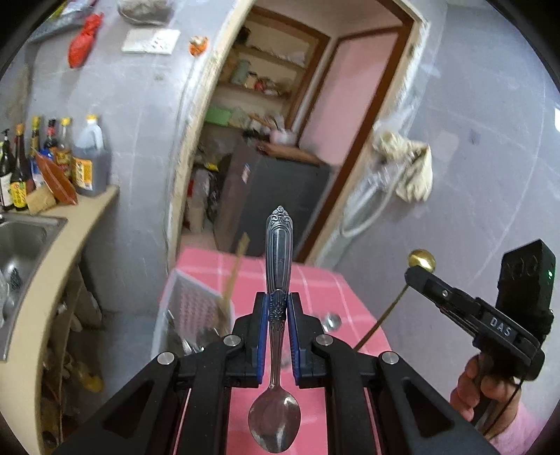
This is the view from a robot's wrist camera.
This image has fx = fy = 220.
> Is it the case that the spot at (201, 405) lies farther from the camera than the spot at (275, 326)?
nope
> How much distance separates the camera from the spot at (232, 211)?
136.6 centimeters
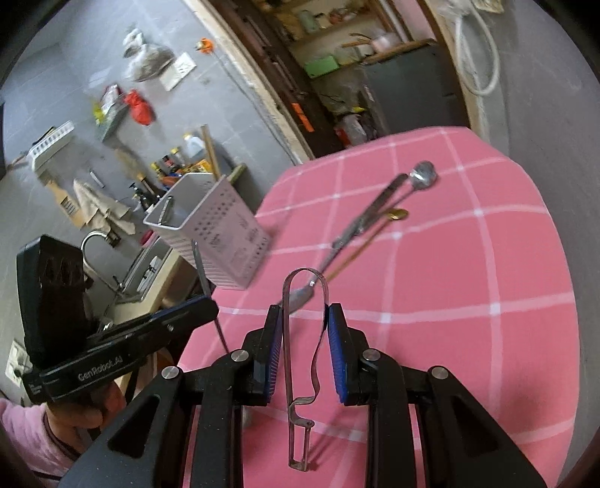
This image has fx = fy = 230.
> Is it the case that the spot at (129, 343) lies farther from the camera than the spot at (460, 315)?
nope
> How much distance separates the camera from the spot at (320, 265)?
28.7 centimeters
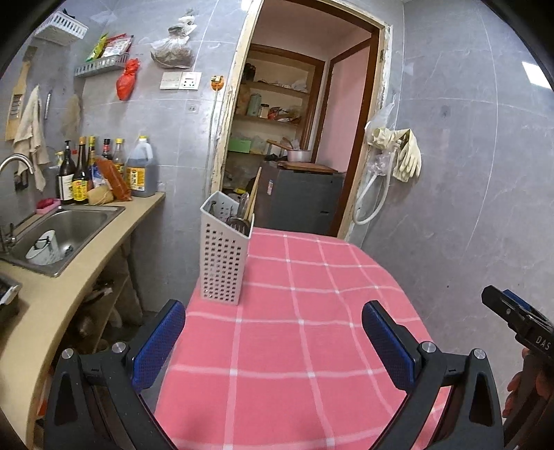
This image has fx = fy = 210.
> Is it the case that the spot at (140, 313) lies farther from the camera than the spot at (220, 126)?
yep
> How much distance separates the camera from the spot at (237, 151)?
184.7 centimeters
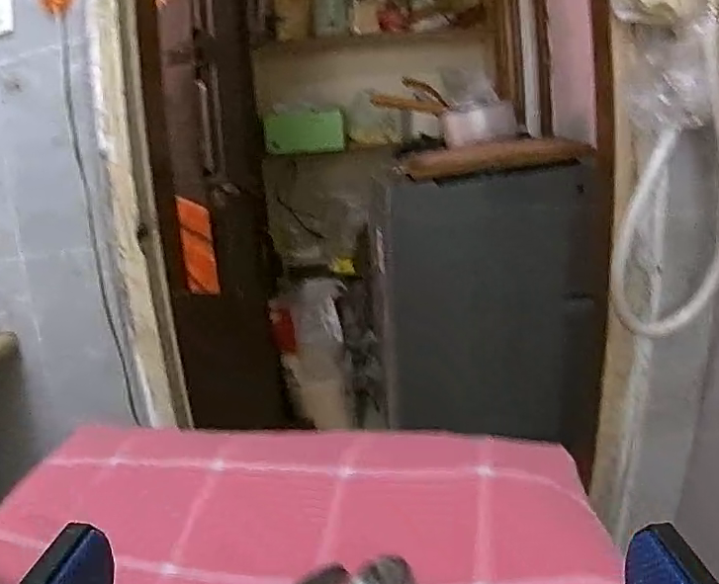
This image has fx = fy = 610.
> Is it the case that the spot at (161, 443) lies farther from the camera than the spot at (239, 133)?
nope
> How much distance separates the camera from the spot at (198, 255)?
160.8 centimeters
